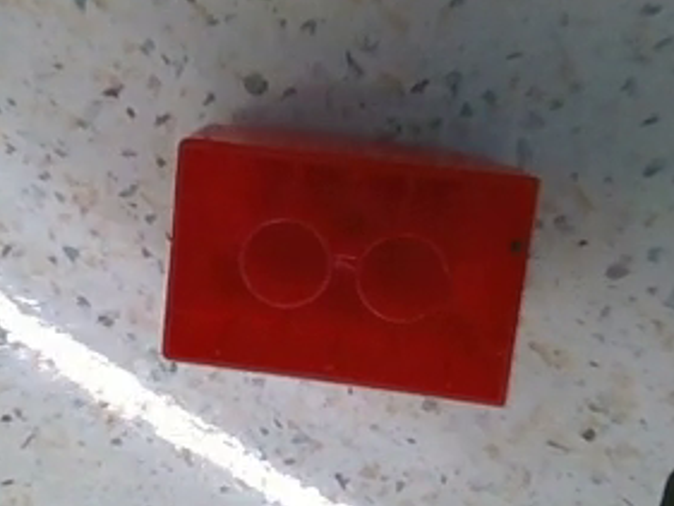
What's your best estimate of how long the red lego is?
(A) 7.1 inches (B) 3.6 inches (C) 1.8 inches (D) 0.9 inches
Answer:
C
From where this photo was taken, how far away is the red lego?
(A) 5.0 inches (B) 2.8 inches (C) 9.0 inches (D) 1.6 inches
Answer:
A
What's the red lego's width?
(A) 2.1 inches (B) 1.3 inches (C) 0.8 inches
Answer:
B
